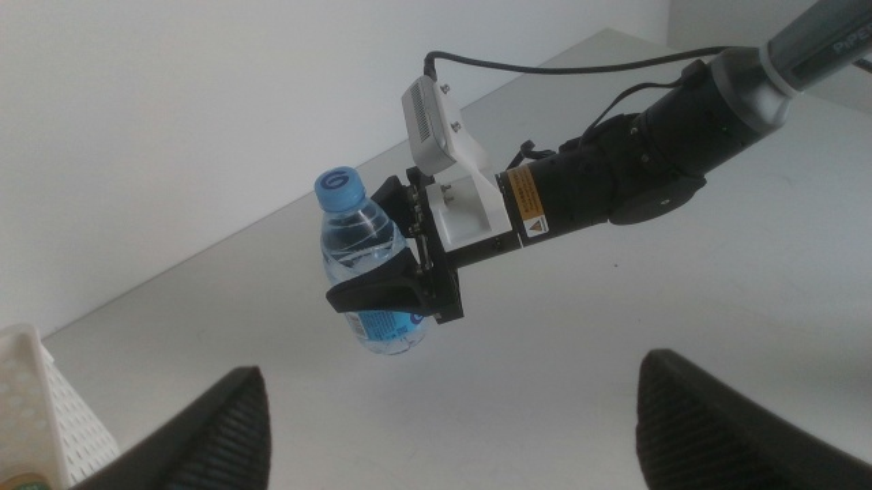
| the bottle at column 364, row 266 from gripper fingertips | 11.9 in |
